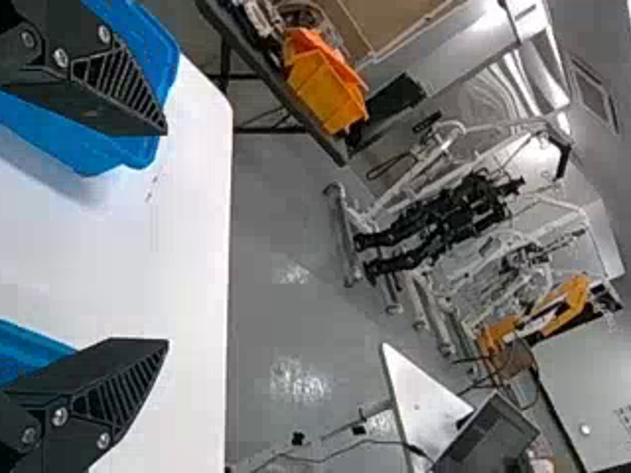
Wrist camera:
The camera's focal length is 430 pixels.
distance from camera to the spot at pixel (476, 440) (m) ... 1.0
3D dist the spot at pixel (336, 192) to the spot at pixel (454, 310) (m) ... 2.4
nearer to lens (the spot at pixel (454, 310) / the spot at pixel (389, 339)) ... spot at pixel (389, 339)
